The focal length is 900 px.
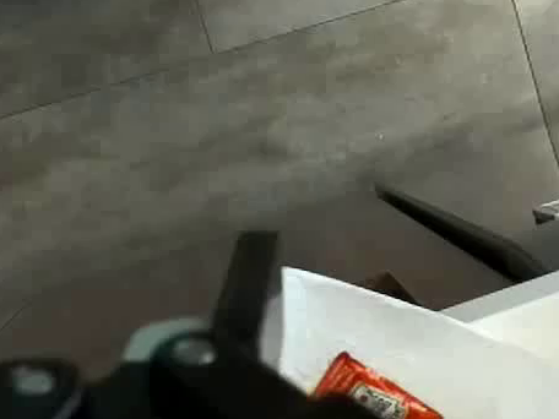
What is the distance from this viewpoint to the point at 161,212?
4.167ft

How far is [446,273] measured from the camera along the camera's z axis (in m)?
0.672

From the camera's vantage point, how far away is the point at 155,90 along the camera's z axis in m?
1.249

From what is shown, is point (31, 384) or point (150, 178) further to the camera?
point (150, 178)

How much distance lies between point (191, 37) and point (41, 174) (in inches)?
10.90

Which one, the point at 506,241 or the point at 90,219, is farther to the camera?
the point at 90,219

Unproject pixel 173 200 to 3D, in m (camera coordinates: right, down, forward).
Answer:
(-0.146, -0.013, 1.269)

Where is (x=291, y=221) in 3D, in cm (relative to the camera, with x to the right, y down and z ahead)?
(1.7, 1.5, 120.8)

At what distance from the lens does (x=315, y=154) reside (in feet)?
4.191

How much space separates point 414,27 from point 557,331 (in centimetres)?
83.7

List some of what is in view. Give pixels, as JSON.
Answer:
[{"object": "red packet", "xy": [383, 403]}]

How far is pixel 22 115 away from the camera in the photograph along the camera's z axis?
1239mm

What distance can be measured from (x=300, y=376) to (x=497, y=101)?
0.884m

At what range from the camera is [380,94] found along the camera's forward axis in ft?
4.181

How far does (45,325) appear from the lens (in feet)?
3.340

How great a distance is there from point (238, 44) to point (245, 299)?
3.748ft

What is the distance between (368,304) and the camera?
0.482 m

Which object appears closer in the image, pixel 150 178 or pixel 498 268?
pixel 498 268
